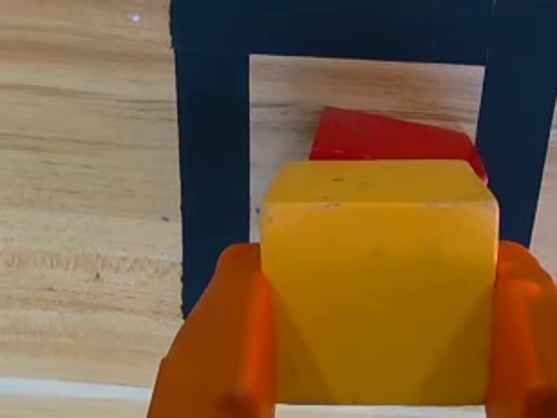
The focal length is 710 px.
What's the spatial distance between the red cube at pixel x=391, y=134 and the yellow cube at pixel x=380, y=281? Approximately 6.8 cm
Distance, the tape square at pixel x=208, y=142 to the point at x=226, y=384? Approximately 11.0 cm
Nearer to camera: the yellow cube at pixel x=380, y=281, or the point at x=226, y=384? The point at x=226, y=384
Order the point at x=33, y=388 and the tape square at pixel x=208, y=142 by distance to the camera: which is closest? The tape square at pixel x=208, y=142
